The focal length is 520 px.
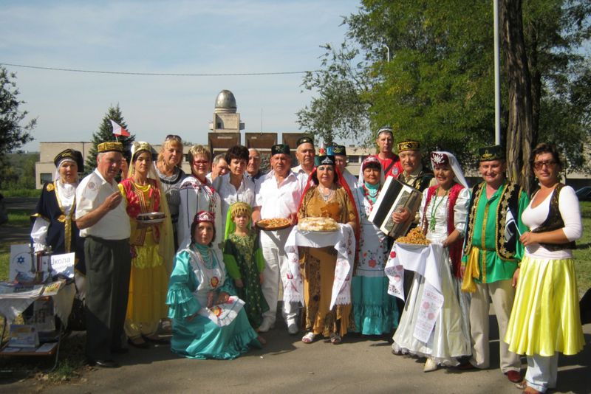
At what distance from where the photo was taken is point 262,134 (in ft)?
76.7

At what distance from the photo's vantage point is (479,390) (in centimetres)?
441

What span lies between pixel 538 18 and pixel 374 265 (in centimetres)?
1194

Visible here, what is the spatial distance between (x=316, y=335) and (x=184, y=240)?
1844mm

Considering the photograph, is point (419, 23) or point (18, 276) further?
point (419, 23)

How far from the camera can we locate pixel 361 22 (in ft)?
81.1

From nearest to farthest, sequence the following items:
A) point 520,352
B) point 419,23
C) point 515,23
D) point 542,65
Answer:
1. point 520,352
2. point 515,23
3. point 542,65
4. point 419,23

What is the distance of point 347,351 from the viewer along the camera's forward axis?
541 cm

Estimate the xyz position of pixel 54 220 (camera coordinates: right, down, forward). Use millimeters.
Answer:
(-2578, 257, 5523)

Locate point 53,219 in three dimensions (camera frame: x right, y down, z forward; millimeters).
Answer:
(-2587, 241, 5527)

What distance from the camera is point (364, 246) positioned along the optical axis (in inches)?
229

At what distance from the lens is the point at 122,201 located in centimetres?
498

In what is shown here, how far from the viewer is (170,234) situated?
5.70m

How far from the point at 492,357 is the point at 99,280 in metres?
3.95

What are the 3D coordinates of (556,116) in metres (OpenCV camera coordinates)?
(9.01, -2.79, 17.83)

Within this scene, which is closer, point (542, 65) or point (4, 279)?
point (4, 279)

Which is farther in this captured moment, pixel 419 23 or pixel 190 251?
pixel 419 23

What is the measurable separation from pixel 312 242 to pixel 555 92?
54.1 ft

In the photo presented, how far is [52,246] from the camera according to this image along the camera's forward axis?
5516 millimetres

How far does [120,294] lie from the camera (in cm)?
508

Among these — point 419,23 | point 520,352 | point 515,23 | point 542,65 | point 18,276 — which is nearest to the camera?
point 520,352

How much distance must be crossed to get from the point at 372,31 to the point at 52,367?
22.2 metres

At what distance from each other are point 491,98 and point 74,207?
1226 centimetres
